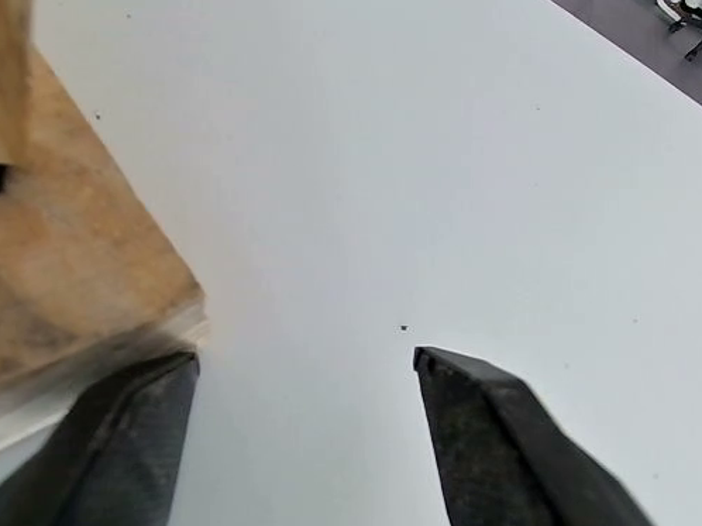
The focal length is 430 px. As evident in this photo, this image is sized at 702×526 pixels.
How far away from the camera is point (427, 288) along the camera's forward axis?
0.128 metres

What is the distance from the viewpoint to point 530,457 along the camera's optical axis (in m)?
0.058

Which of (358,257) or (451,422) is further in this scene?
(358,257)

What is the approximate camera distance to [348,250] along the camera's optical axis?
126 millimetres

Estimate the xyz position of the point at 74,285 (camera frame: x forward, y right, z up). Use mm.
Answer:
(74, -50, -4)

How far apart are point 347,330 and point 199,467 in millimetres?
49

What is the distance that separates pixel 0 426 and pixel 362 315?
8.2 cm

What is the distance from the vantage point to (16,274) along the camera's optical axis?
0.071m

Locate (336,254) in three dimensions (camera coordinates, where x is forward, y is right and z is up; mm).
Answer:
(123, -4, 2)

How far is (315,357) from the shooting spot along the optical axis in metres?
0.105

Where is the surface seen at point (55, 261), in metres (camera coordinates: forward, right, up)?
(0.075, -0.054, 0.000)

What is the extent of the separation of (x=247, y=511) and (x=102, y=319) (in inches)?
1.87

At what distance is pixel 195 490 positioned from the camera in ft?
0.262

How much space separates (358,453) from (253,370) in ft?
0.104

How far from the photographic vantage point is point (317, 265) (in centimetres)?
11.9

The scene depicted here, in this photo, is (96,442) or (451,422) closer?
(96,442)

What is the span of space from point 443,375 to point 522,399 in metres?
0.017

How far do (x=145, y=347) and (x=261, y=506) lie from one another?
1.61 inches

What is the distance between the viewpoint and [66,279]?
0.243ft

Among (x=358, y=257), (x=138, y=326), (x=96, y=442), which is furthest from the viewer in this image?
(x=358, y=257)

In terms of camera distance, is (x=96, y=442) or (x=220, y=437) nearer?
(x=96, y=442)

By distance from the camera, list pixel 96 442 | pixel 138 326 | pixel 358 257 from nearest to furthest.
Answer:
pixel 96 442
pixel 138 326
pixel 358 257

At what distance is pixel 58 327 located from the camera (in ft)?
0.229
